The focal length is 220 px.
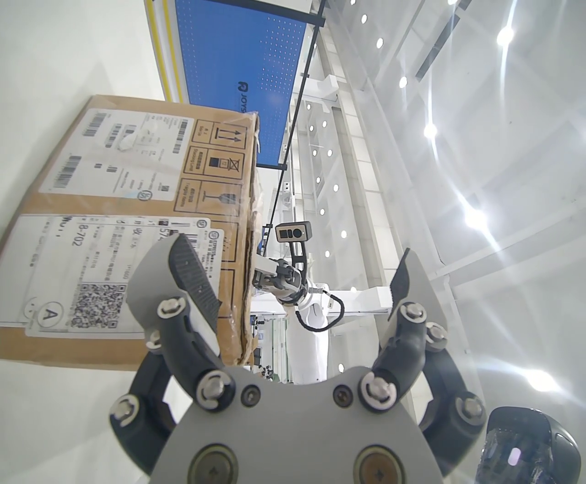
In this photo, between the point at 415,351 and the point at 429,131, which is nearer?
the point at 415,351

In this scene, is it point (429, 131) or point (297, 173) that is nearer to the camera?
point (429, 131)

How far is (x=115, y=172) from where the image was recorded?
6.30 inches

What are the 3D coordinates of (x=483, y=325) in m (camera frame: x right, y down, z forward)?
(3.567, 1.632, 4.065)

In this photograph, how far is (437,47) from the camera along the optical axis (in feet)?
14.777

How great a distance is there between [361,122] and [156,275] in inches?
320.53

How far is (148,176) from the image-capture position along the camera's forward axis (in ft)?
0.537

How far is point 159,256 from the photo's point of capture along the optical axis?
0.092m

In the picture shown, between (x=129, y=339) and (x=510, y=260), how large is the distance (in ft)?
17.143

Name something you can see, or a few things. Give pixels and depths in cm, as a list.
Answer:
- labels [115, 161]: 16.4 cm

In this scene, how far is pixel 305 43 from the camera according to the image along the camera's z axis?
1.694 metres

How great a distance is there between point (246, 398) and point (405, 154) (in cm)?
667.8

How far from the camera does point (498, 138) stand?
3.718 metres

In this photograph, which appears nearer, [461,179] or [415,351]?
[415,351]

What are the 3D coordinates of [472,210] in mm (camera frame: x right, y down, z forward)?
(3460, -636, 4254)

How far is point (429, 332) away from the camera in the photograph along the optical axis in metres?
0.080

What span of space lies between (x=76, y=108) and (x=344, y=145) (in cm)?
794.3

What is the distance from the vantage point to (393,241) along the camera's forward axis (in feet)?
19.719
